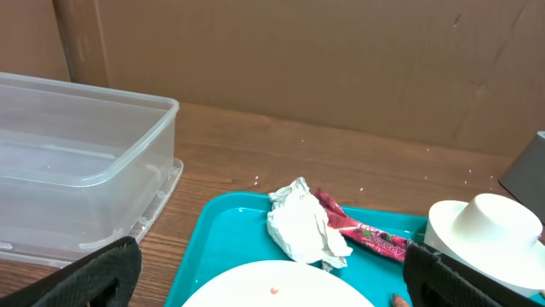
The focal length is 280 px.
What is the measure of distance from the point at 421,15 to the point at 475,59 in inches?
5.49

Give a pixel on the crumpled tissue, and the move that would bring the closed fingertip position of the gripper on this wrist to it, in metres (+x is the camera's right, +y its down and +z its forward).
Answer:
(298, 226), offset (0.027, 0.043, 0.198)

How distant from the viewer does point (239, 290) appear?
0.248m

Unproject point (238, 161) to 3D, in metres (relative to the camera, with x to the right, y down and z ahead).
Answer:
(-0.056, 0.012, 0.450)

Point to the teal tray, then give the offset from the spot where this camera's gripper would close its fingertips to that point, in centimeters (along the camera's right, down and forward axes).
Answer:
(213, 230), offset (-6.7, 5.2, 21.6)

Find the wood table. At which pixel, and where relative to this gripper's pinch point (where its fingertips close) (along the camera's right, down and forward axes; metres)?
[255, 145], offset (-0.031, -0.050, 0.408)

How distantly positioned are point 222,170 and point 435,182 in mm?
359

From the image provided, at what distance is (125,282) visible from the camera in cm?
8.6

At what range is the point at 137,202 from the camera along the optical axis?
0.299 meters

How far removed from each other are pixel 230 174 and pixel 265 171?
0.055 meters

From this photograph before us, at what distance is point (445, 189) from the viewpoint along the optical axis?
0.456m

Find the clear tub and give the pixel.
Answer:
[77, 145]

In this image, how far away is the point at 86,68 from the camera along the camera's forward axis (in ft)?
2.090

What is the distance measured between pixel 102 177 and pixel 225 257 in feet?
0.454

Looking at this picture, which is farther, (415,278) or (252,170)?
(252,170)

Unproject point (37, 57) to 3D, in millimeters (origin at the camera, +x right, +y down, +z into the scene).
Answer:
(-476, -195, 553)

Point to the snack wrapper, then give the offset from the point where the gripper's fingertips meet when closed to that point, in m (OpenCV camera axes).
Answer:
(366,234), offset (0.102, 0.054, 0.205)

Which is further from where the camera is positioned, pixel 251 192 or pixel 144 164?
pixel 251 192

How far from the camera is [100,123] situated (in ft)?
1.268

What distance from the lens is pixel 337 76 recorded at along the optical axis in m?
0.571

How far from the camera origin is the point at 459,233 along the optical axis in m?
0.285

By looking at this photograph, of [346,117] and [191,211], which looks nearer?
[191,211]
